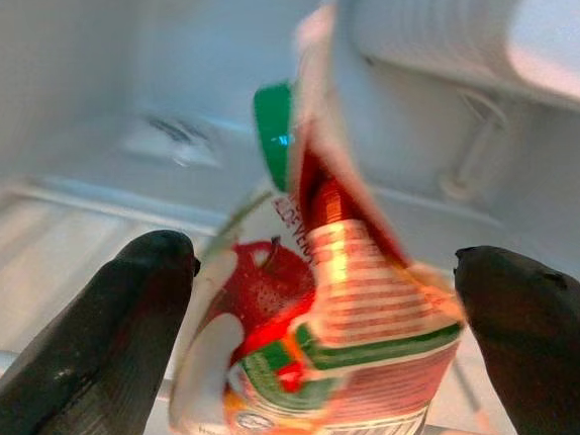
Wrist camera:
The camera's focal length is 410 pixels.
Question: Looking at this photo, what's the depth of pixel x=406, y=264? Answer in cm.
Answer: 8.5

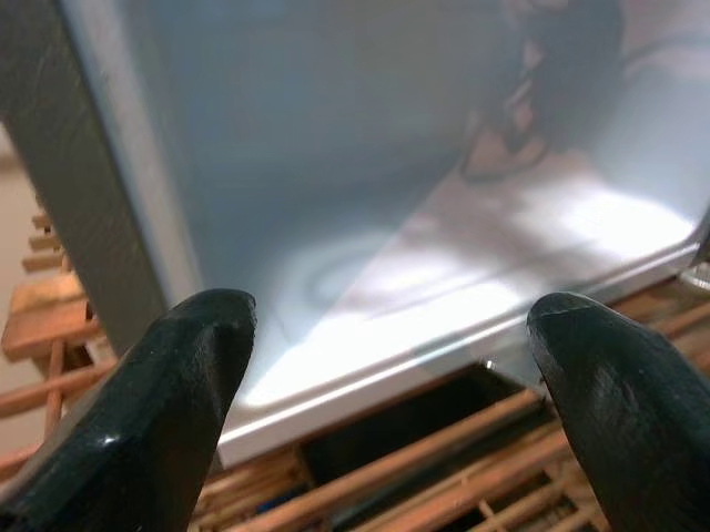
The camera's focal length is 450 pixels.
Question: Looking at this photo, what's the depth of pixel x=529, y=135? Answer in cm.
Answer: 40.8

